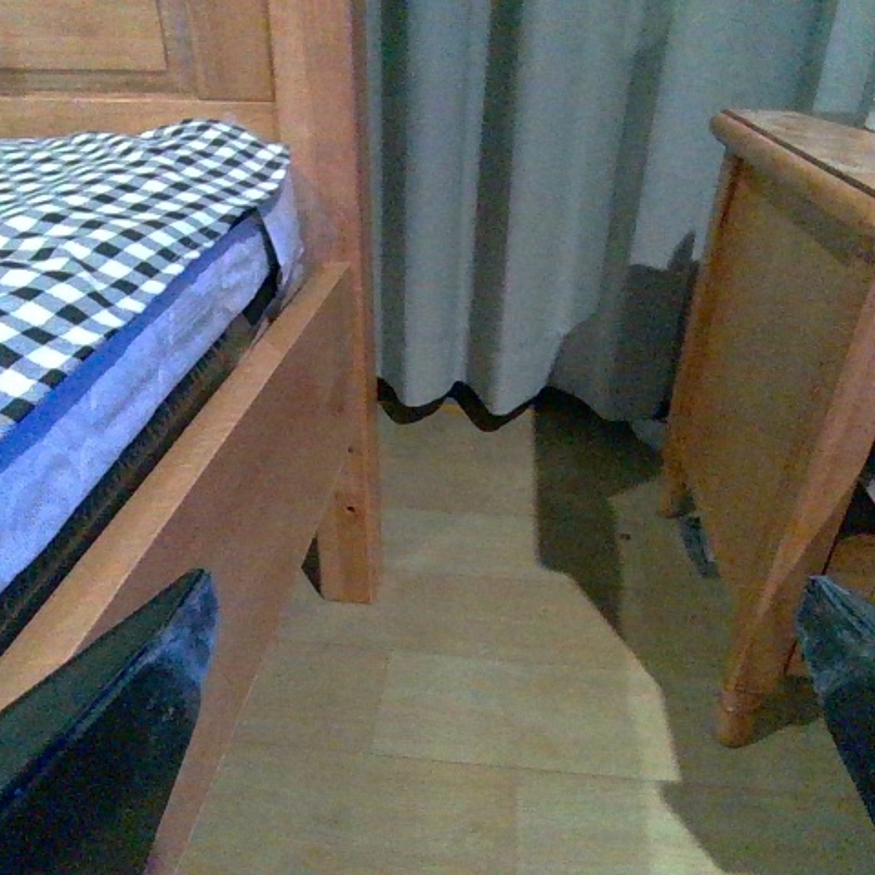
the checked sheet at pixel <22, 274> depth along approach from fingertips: 203 mm
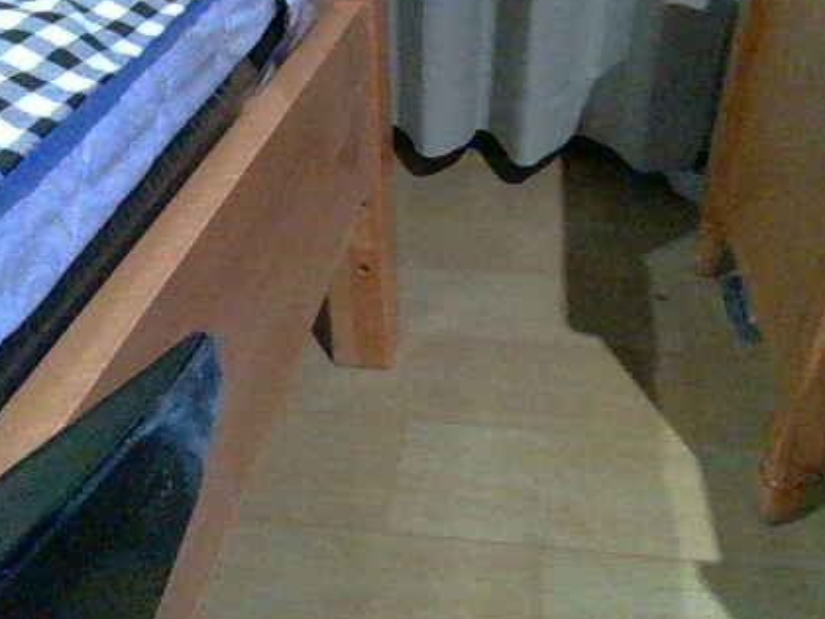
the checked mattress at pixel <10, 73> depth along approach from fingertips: 171 mm
